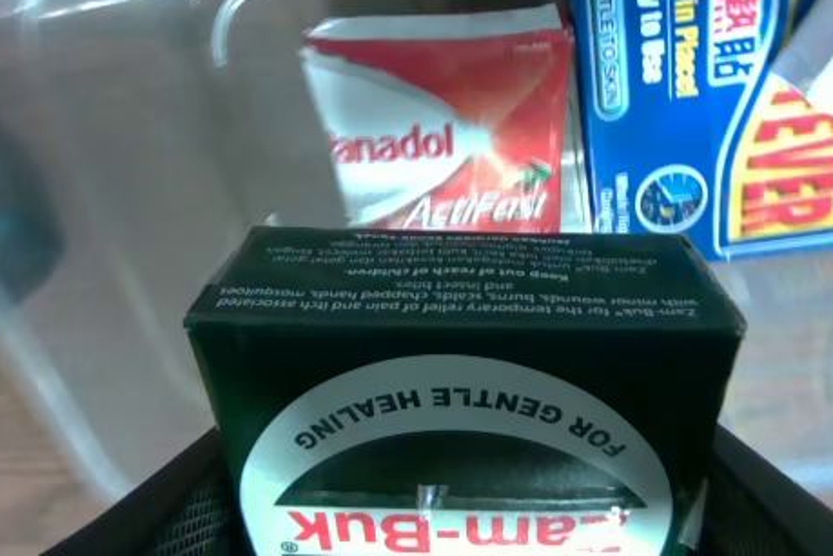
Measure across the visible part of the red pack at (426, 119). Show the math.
Real size ≈ 6.4 cm
Edge pixels: (322, 119), (565, 119)
Size in the image = 565 - 322 = 243 px
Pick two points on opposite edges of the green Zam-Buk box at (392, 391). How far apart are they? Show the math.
Real size ≈ 5.8 cm
Edge pixels: (209, 391), (723, 391)
Size in the image = 723 - 209 = 514 px
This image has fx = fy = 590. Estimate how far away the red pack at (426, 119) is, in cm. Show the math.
Distance = focal length × real size / size in the image = 590 × 6.4 / 243 = 15.5 cm
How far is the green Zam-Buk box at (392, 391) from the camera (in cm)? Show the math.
Distance = focal length × real size / size in the image = 590 × 5.8 / 514 = 6.7 cm
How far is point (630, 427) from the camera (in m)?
0.067
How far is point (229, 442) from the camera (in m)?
0.070
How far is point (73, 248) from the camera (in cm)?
22.8
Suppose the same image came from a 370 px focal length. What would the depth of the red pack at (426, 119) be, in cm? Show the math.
Distance = focal length × real size / size in the image = 370 × 6.4 / 243 = 9.7 cm
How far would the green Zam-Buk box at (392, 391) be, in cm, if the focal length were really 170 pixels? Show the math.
Distance = focal length × real size / size in the image = 170 × 5.8 / 514 = 1.9 cm
